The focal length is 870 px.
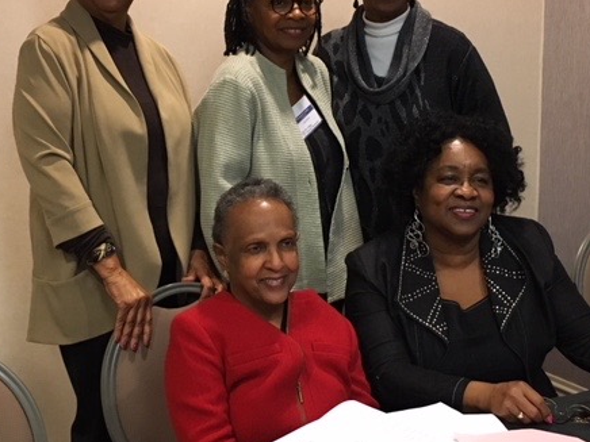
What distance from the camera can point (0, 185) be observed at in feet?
8.59

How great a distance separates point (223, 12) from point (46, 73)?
1.01 m

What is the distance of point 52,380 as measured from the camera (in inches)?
109

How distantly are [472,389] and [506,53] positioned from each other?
2080 mm

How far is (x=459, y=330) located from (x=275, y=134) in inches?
25.6

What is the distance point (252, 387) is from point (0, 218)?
1275mm

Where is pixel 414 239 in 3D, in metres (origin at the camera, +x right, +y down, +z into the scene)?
(0.29, 0.05, 2.09)

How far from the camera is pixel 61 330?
204 centimetres

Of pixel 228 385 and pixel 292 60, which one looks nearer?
pixel 228 385

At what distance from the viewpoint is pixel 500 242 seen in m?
2.11

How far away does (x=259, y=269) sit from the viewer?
1748 mm

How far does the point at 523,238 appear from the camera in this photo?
212 cm

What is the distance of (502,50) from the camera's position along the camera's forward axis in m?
3.47

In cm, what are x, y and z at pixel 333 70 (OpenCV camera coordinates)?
(11, -42, 244)

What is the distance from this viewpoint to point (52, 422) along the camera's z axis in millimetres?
2804

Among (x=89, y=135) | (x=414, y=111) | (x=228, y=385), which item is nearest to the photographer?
(x=228, y=385)

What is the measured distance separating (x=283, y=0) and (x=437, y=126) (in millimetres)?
488

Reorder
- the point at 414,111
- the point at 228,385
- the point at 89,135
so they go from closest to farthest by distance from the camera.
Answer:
the point at 228,385
the point at 89,135
the point at 414,111

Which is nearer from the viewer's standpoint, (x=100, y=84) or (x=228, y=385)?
(x=228, y=385)

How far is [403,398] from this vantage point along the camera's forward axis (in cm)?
184

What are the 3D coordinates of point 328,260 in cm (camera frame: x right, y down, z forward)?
(9, 10, 229)

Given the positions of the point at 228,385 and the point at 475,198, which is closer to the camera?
the point at 228,385

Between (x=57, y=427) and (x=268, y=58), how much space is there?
4.65ft
